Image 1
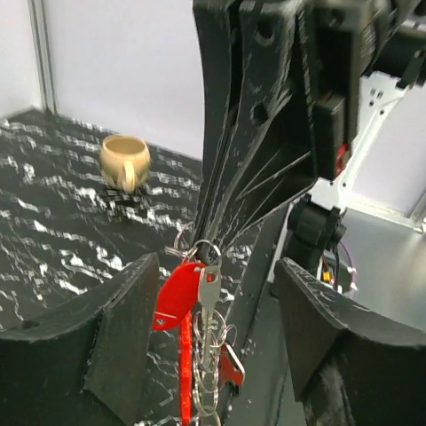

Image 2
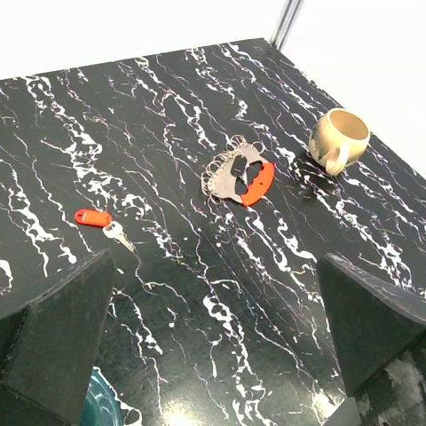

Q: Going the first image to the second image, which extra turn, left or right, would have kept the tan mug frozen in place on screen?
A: right
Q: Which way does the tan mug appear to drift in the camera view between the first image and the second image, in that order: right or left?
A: right
